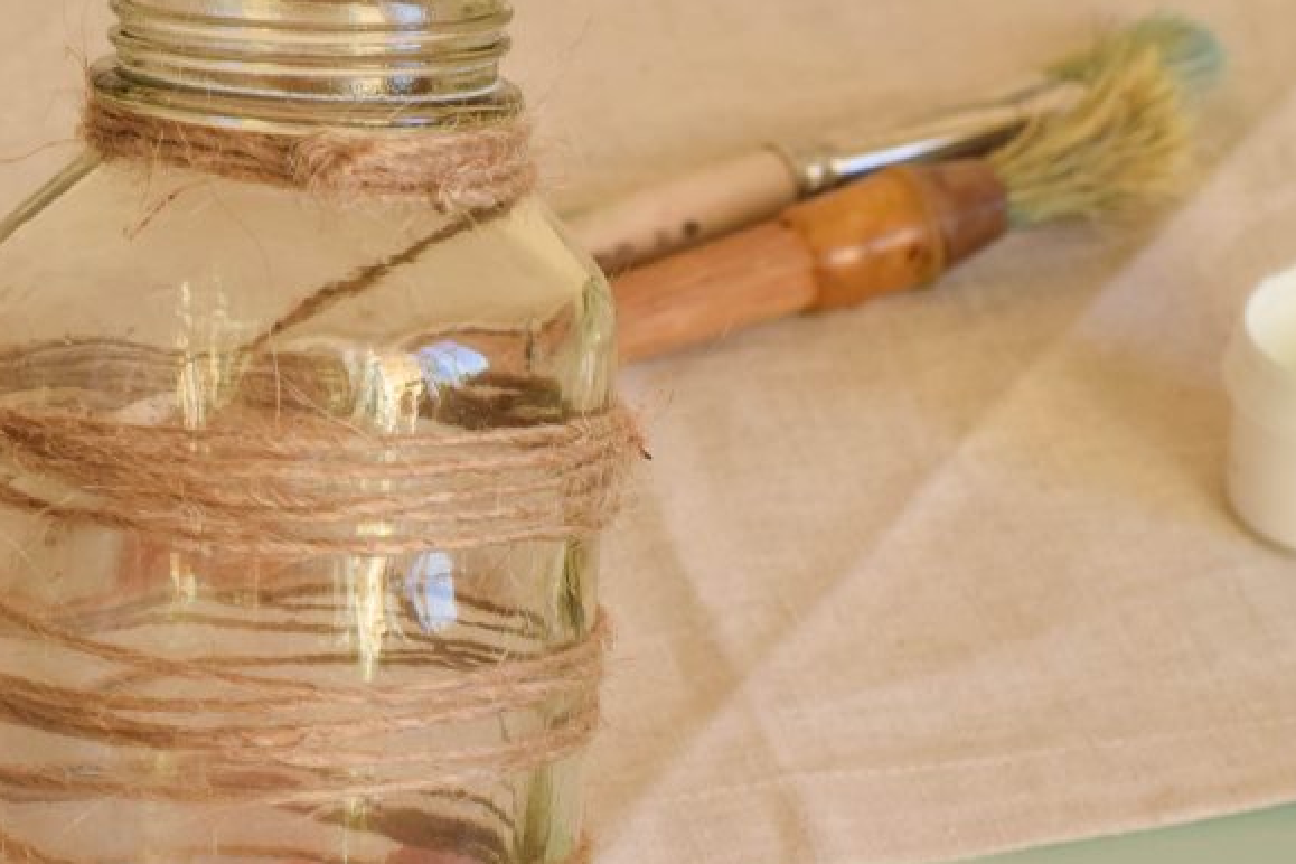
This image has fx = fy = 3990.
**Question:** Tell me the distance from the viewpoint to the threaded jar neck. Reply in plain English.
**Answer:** It's roughly 0.533 meters from the lens.

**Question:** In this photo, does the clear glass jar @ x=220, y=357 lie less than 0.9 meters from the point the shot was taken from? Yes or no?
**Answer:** Yes

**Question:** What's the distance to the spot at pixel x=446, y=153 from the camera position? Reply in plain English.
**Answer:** Looks like 0.541 meters.

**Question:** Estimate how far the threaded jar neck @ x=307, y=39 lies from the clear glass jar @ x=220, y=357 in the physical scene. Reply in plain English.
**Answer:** About 0.047 meters apart.

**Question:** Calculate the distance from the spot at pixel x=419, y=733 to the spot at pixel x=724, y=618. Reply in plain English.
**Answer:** Roughly 0.241 meters in a straight line.

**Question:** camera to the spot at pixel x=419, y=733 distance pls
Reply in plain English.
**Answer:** That's 0.563 meters.

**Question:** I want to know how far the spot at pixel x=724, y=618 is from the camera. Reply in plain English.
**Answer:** Depth: 0.798 meters.

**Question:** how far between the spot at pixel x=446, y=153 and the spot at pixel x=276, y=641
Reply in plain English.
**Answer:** About 0.074 meters, straight-line.

